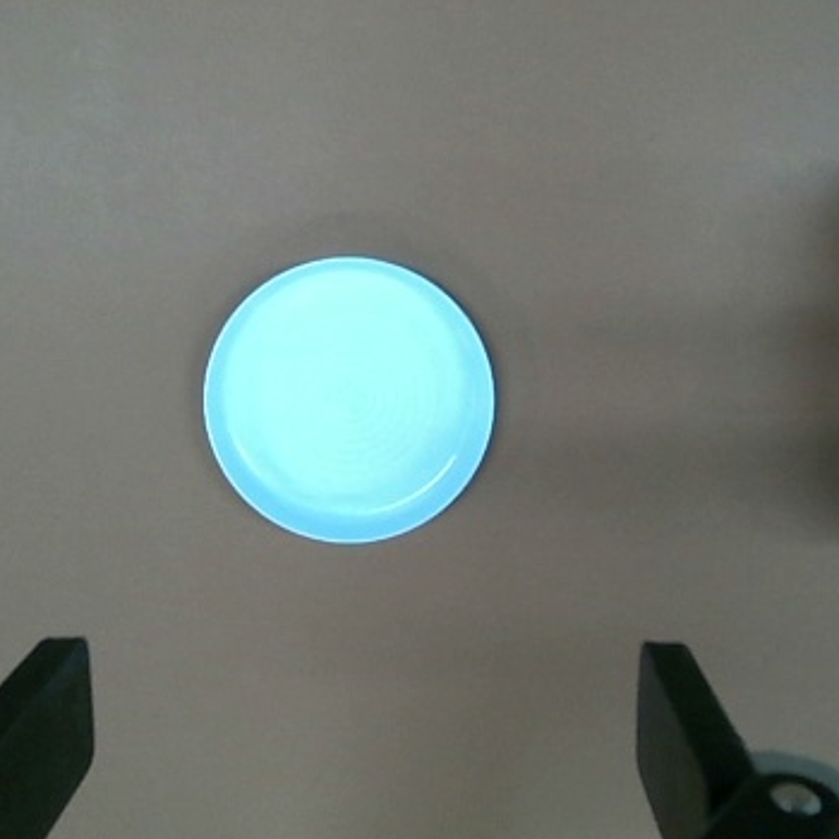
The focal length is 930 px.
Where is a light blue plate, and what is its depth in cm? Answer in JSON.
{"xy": [348, 399], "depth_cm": 61.0}
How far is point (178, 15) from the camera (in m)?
0.582
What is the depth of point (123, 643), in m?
0.631
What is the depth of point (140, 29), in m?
0.583
